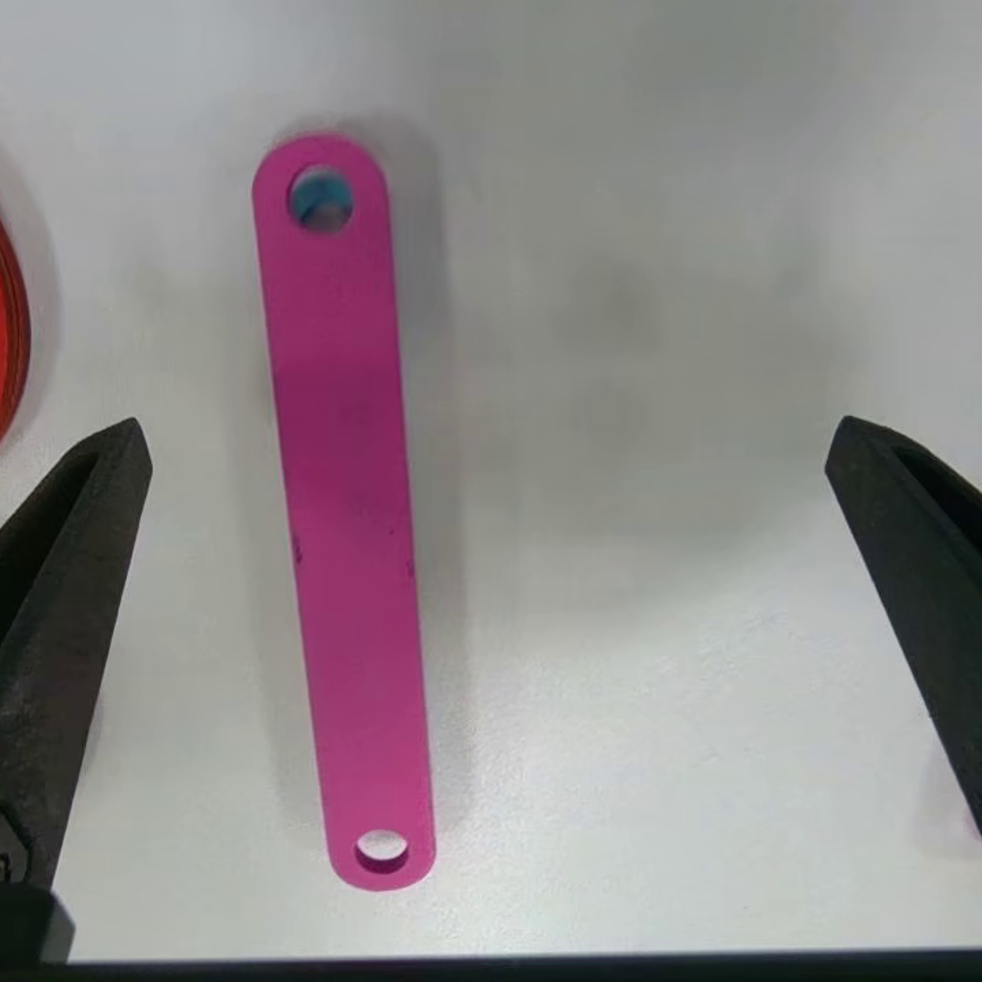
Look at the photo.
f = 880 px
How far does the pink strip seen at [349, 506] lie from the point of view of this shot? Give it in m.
0.142 m

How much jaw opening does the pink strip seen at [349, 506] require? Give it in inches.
0.8 in

